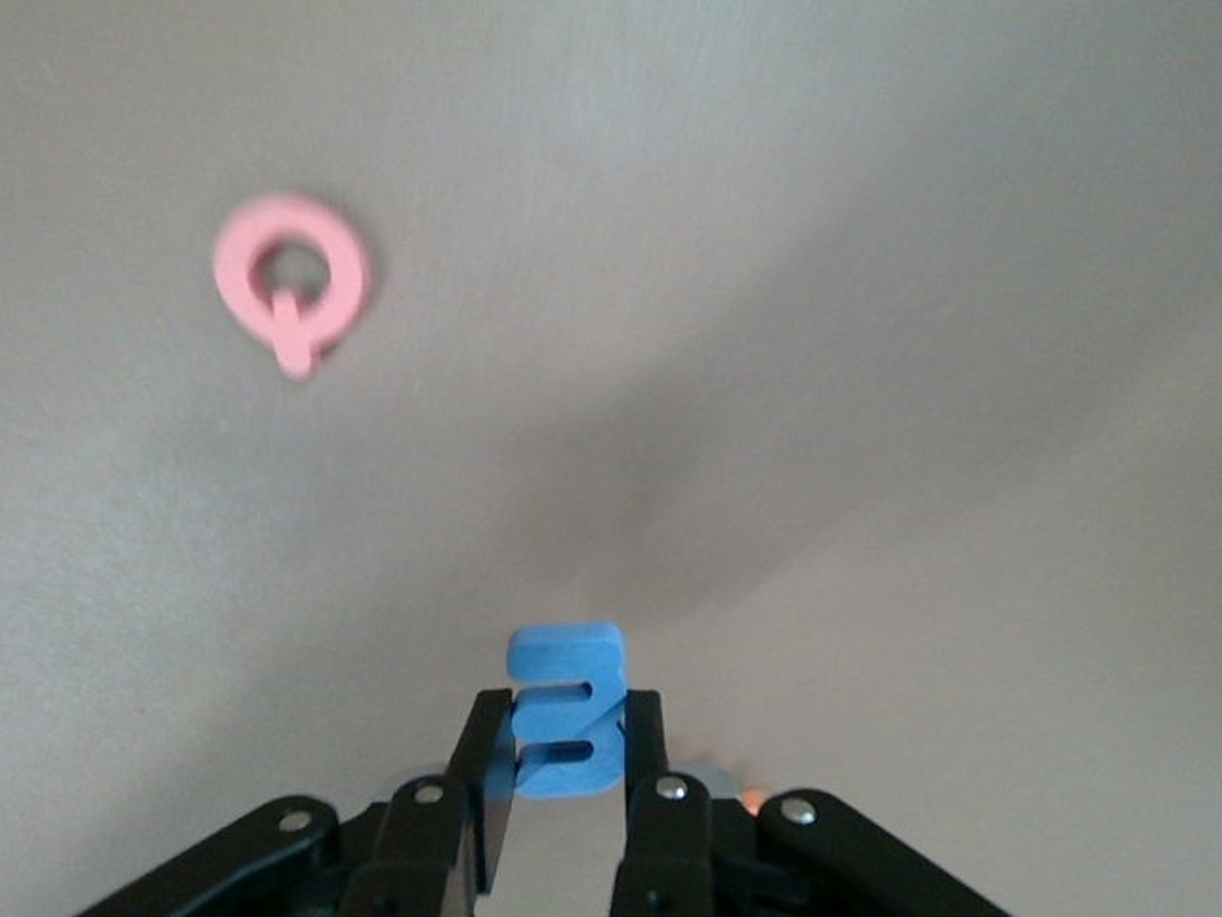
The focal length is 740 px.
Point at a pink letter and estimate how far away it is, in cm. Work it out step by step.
Location: (291, 293)
Opposite edges: (241, 323), (345, 219)
Span in pixels = sqrt((345 - 241)**2 + (323 - 219)**2) = 147 px
Real span ~ 3.4 cm
Depth = focal length * real span / span in pixels = 740 * 3.4 / 147 = 17.1 cm
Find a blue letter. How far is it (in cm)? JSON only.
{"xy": [566, 711], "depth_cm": 14.9}
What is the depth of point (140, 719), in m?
0.198
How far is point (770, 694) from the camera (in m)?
0.216
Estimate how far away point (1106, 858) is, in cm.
24.5
